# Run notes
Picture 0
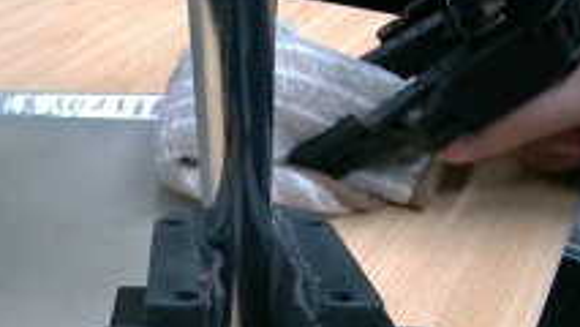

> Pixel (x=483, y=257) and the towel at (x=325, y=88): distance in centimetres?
10.3cm
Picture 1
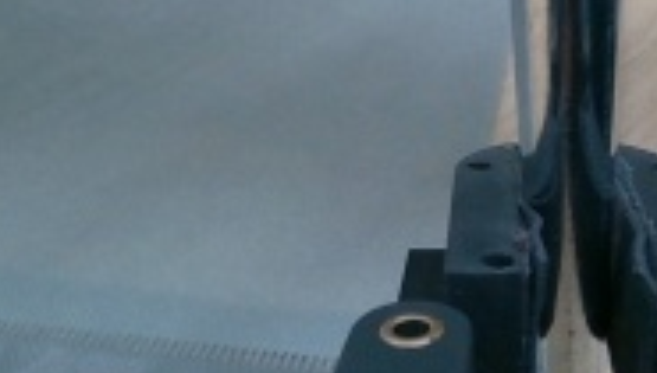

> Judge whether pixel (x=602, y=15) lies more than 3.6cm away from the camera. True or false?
true
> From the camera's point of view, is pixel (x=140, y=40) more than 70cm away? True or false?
false
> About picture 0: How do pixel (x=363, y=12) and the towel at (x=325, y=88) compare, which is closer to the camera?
the towel at (x=325, y=88)
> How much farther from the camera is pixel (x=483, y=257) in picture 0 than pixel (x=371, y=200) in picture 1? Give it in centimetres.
7.3cm
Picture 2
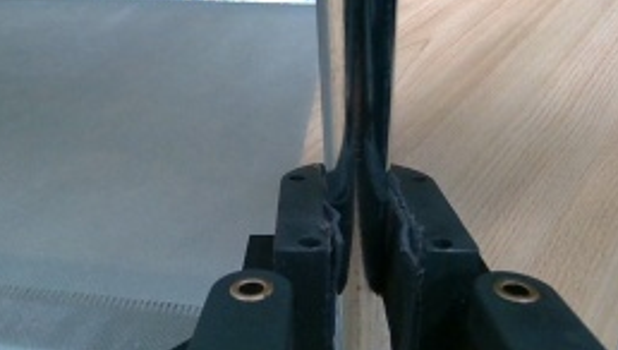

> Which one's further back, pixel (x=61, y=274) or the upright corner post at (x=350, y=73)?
pixel (x=61, y=274)
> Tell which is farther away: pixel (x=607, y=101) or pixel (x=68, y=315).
pixel (x=607, y=101)
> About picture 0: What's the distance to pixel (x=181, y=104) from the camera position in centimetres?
29.1cm
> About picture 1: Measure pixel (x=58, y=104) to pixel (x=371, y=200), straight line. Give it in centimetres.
11.1cm
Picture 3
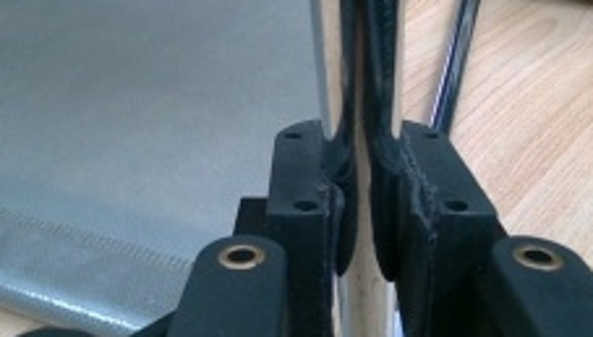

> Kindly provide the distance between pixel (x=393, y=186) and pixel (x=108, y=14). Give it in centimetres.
23.0cm
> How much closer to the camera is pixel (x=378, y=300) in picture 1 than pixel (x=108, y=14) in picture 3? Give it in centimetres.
9.6cm
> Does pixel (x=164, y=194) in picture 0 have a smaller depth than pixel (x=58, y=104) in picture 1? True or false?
false
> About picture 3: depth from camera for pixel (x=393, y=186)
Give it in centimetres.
8.6cm
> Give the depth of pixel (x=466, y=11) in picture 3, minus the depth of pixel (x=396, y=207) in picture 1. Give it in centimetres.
5.6cm
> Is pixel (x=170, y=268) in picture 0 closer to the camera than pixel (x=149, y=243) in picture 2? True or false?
true
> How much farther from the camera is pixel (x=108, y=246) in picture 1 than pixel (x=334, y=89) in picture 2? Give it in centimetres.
12.6cm
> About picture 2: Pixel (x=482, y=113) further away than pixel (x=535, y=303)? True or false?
true
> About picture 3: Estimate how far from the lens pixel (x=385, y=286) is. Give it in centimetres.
9.4cm
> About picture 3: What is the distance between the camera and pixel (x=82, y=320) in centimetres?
15.9cm
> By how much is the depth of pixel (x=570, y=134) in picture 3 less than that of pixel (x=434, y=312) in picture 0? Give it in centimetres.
4.3cm
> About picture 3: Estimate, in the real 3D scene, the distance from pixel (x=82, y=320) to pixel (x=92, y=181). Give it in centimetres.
5.5cm
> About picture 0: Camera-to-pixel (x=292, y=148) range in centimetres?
29.1cm
